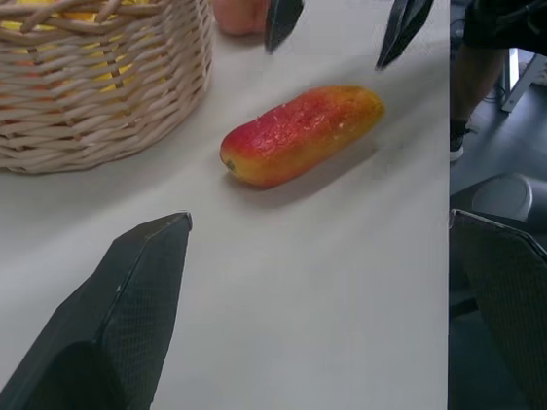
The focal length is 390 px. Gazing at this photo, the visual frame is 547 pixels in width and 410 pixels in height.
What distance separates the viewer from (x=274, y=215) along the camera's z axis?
23.4 centimetres

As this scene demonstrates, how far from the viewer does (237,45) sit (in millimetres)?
353

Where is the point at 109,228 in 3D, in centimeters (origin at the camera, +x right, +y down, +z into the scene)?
(-9.5, 1.4, 22.2)

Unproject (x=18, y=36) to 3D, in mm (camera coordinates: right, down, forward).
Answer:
(-118, -78, 174)

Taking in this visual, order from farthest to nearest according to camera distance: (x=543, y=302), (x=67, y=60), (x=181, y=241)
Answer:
(x=67, y=60)
(x=181, y=241)
(x=543, y=302)

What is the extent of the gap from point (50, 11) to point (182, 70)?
0.078 m

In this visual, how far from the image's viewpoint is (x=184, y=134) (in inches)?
10.78

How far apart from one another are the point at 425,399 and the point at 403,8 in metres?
0.204

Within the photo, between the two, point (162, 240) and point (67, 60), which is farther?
point (67, 60)

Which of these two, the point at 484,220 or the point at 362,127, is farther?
the point at 362,127

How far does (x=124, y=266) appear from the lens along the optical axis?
68mm

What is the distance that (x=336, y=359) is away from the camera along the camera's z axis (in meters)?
0.181

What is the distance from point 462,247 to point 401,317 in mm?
112

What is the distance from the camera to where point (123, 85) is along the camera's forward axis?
20.9 cm

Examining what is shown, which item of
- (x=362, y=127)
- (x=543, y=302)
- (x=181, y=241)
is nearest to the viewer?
(x=543, y=302)

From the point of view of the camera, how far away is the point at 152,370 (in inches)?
2.88

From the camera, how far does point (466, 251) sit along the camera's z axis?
0.311 ft

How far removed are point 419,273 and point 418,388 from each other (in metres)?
0.062

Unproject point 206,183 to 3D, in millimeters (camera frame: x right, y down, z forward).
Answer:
(-43, -14, 248)

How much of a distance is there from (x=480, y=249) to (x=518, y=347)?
0.90 inches

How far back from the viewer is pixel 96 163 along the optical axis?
0.246 m

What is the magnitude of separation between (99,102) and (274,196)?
0.114 meters
